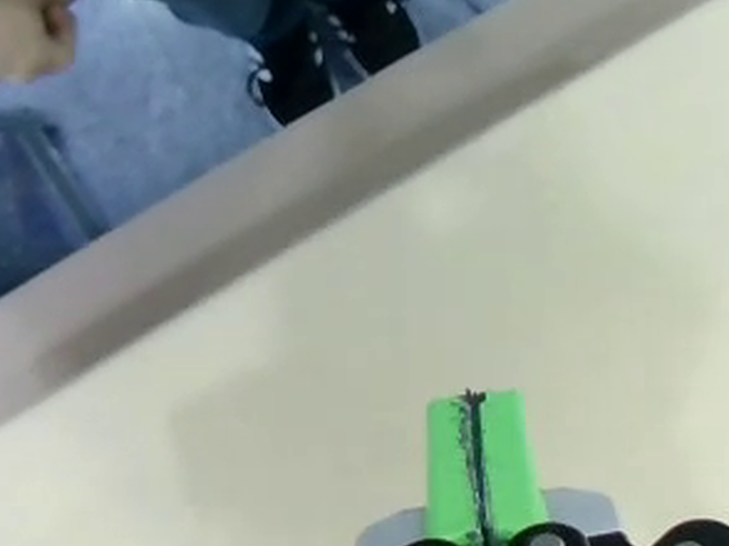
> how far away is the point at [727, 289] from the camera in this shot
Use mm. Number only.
226
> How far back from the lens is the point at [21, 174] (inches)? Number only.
43.8
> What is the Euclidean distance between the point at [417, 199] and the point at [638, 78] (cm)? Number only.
6.6
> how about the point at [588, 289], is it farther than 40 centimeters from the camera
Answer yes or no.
No
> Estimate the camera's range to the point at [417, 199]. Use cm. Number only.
22.4
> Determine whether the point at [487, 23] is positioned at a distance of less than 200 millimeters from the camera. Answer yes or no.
No
